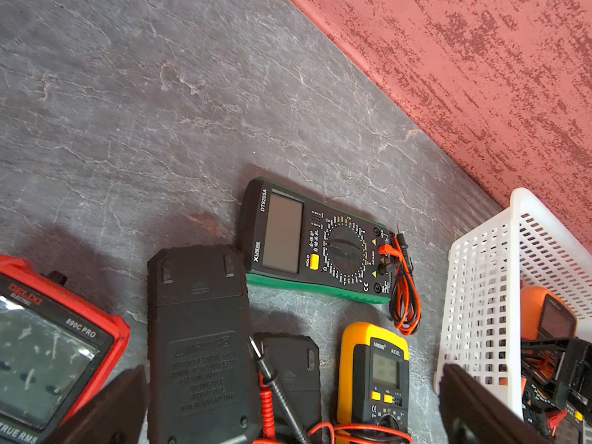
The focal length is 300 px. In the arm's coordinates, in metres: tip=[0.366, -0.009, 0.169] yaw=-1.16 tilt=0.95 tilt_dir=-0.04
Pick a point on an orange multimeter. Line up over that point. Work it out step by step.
Orange multimeter: pixel (550, 315)
Going straight down, the gripper lands at: (197, 357)
Error right in the image ≈ 0.412 m
Error up in the image ≈ 0.028 m
Image right, in the arm's axes = (cos(yaw), sin(yaw)) = (cos(-1.16), sin(-1.16)) = (0.399, -0.917)
Image up, in the arm's axes = (-sin(yaw), cos(yaw)) = (0.917, 0.399)
Move = error right × image right + error up × image up = 0.412 × (0.399, -0.917) + 0.028 × (0.917, 0.399) = (0.190, -0.367) m
Goal = tip + move = (0.366, -0.009) + (0.190, -0.367) = (0.556, -0.376) m
Length of the move = √(0.190² + (-0.367)²) = 0.413 m
Lined up already (within 0.02 m)? 0.413 ≥ 0.02, so no
